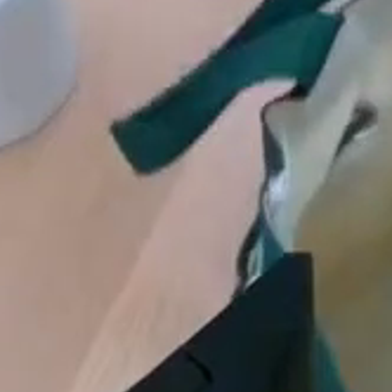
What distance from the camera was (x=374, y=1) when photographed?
17.0 centimetres

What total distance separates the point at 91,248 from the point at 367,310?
0.355ft

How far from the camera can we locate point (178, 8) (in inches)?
14.41

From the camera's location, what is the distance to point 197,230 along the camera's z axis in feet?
0.999

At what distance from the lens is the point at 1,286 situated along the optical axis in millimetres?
297

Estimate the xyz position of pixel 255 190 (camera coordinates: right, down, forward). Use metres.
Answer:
(0.025, -0.003, 0.313)

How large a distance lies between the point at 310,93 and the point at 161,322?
15.0cm

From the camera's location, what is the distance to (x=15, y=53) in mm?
295

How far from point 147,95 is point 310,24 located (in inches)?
7.27

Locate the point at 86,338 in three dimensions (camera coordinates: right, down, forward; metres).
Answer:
(-0.038, 0.050, 0.285)

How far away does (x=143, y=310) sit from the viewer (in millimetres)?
289

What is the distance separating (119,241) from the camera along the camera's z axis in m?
0.304

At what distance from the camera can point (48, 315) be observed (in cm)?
29.0

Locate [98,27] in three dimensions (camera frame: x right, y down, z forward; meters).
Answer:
(-0.044, -0.079, 0.361)

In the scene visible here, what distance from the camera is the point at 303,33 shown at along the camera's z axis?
16.0 centimetres
